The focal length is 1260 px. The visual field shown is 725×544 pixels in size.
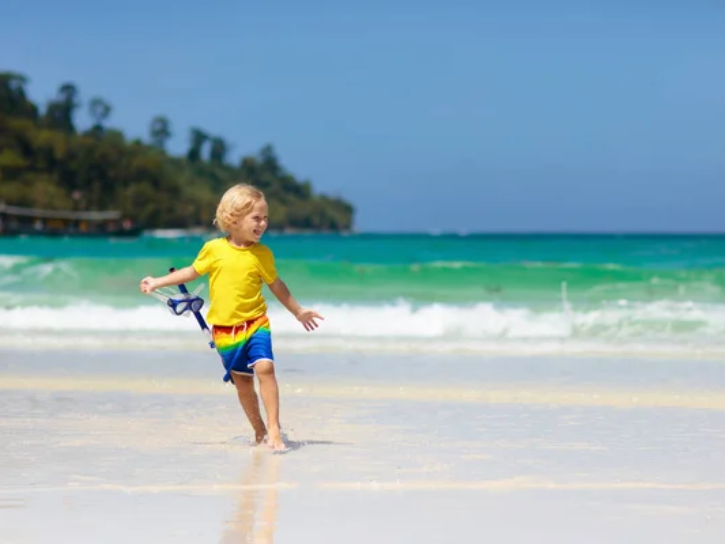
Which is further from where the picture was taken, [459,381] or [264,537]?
[459,381]

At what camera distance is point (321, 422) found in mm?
7711

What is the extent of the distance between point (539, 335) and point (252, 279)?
1033cm

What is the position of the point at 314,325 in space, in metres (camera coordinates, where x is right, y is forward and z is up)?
(-0.25, 6.69, -0.29)

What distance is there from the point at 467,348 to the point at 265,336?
269 inches

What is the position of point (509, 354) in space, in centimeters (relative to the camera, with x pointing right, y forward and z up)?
(146, 1252, -82)

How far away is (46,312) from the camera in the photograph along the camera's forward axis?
18.5 meters

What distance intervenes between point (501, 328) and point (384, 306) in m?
3.07

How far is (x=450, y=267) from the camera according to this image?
106 ft

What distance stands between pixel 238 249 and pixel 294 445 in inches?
45.3

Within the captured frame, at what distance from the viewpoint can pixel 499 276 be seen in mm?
30736

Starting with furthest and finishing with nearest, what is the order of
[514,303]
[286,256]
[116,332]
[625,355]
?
[286,256] > [514,303] > [116,332] > [625,355]

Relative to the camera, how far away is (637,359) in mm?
12064

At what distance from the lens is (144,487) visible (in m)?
5.52

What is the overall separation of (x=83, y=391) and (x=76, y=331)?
6356mm

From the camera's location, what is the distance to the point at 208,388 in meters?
9.66

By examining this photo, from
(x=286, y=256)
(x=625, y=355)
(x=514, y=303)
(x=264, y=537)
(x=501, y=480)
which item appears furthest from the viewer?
(x=286, y=256)

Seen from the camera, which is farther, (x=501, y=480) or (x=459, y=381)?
(x=459, y=381)

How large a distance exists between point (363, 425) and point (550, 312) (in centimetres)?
1139

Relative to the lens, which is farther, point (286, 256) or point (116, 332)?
point (286, 256)

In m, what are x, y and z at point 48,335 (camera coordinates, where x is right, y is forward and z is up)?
(-3.62, 14.52, -0.73)

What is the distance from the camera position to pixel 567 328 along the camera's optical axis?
17314 mm

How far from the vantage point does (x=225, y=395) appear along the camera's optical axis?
920cm
